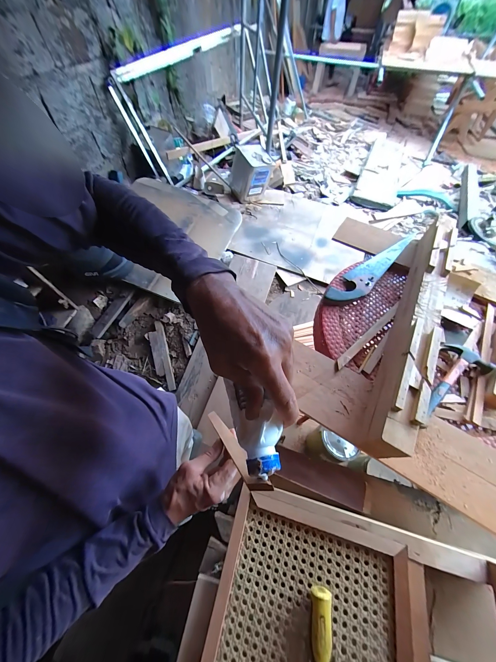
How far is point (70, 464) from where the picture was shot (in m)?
0.249

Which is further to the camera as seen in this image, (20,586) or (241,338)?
(20,586)

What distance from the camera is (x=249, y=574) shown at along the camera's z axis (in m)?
0.399

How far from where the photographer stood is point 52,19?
1.224 m

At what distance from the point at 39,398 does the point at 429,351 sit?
596mm

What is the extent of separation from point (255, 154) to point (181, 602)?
266.0 cm

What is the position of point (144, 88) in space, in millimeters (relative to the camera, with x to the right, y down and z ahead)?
(-864, -2031, 1907)

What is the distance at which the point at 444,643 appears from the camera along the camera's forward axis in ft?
1.272

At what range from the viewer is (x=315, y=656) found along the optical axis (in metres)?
0.324

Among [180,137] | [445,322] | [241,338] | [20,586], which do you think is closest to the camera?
[241,338]

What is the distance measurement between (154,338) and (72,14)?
1871 millimetres

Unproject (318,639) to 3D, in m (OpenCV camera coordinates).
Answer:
(0.102, 0.442, 0.327)

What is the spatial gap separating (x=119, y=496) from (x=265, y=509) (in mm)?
265

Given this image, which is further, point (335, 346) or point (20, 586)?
point (335, 346)

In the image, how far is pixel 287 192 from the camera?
2.233 m

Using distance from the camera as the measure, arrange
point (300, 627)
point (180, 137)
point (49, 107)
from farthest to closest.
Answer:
point (180, 137) → point (49, 107) → point (300, 627)

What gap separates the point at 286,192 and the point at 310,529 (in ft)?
8.227

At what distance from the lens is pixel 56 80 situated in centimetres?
133.6

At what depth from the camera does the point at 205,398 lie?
1.314 metres

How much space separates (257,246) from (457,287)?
121.8 centimetres

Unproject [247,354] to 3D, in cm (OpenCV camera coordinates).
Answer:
(0.0, 2.1, 19.7)

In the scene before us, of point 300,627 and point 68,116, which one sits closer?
point 300,627

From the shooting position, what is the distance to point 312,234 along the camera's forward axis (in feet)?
6.234
